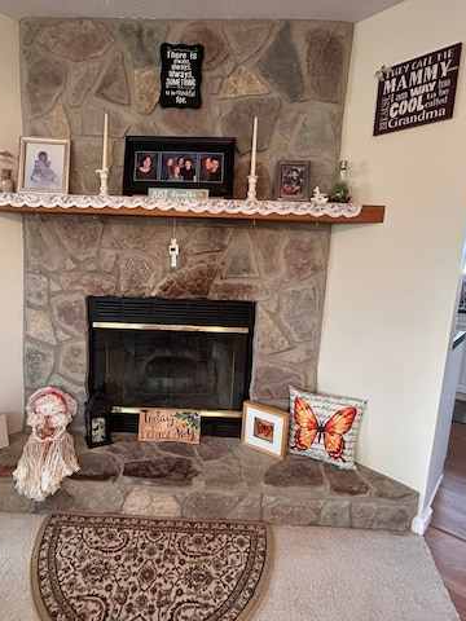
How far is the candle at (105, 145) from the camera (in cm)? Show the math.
Edges: (106, 112), (104, 170)
Physical span ≈ 26.8 cm
Apparent span = √((106 − 104)² + (170 − 112)²) = 58 px
Focal length ≈ 340 px
Depth = focal length × physical span / apparent span = 340 × 26.8 / 58 = 157.1 cm
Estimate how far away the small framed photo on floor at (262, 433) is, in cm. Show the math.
Edges: (245, 401), (282, 459)
Physical span ≈ 36.7 cm
Apparent span = √((282 − 245)² + (459 − 401)²) = 69 px
Depth = focal length × physical span / apparent span = 340 × 36.7 / 69 = 180.8 cm
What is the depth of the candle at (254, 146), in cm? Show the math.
Edges: (255, 115), (253, 176)
Physical span ≈ 27.8 cm
Apparent span = √((255 − 253)² + (176 − 115)²) = 61 px
Depth = focal length × physical span / apparent span = 340 × 27.8 / 61 = 155.0 cm
